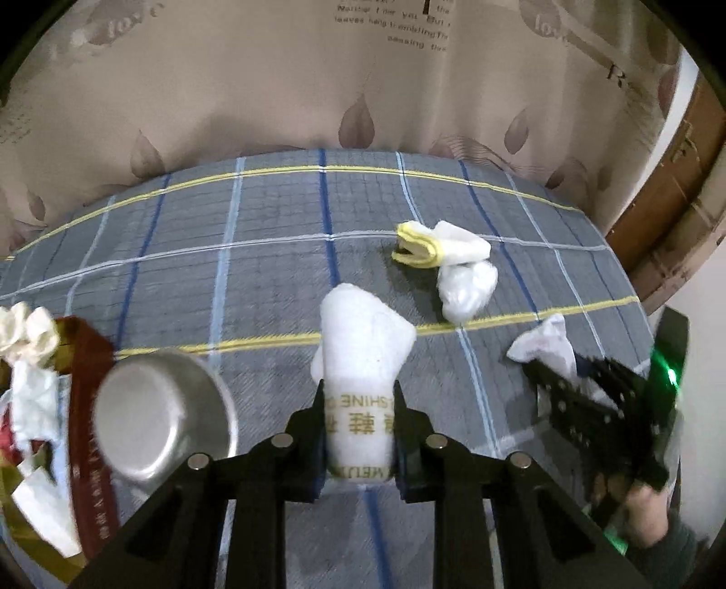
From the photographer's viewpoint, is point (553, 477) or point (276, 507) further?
point (553, 477)

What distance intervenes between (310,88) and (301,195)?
0.139m

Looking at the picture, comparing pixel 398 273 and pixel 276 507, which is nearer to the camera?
pixel 276 507

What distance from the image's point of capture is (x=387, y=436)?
0.091 m

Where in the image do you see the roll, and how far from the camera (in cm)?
(442, 247), 20.3 cm

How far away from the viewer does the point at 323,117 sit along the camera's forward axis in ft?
0.942

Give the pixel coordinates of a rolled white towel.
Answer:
(360, 354)

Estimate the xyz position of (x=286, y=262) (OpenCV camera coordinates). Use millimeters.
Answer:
(-66, -47, 248)

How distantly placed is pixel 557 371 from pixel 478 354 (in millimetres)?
78

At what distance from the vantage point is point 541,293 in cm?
27.4

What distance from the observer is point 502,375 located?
0.713ft

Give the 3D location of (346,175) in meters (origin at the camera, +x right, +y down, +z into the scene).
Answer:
(-0.014, -0.168, 0.312)

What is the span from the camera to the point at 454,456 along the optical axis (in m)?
0.071

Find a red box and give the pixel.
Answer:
(86, 407)

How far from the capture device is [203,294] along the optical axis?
220 mm

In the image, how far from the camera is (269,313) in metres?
0.220

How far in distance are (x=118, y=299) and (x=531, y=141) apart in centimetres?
62.3

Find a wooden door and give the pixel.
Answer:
(671, 190)

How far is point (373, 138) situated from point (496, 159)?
0.736 ft

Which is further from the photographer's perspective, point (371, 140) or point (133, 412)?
point (371, 140)

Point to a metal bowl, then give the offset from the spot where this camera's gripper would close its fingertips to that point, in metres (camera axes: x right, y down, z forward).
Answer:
(164, 416), offset (-0.117, 0.028, 0.000)

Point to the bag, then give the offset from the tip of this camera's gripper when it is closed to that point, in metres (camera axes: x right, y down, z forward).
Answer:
[467, 290], offset (0.086, -0.052, 0.074)

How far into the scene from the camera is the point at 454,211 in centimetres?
31.9
